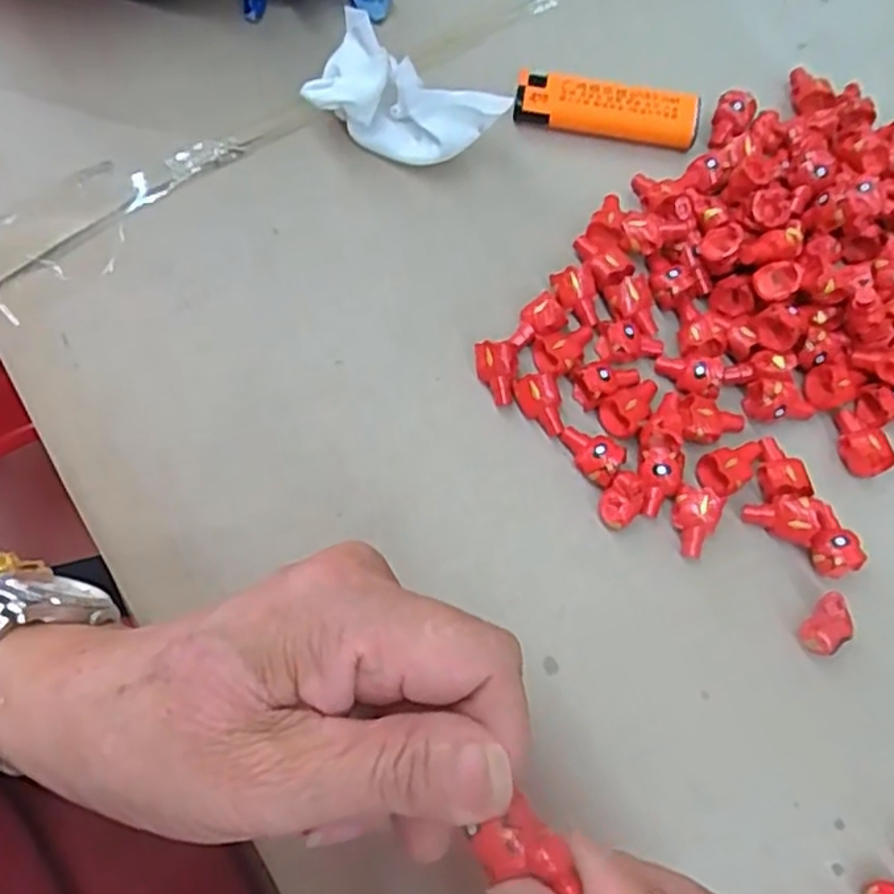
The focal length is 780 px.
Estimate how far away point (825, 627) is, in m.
0.262
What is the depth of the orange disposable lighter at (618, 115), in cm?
34.4
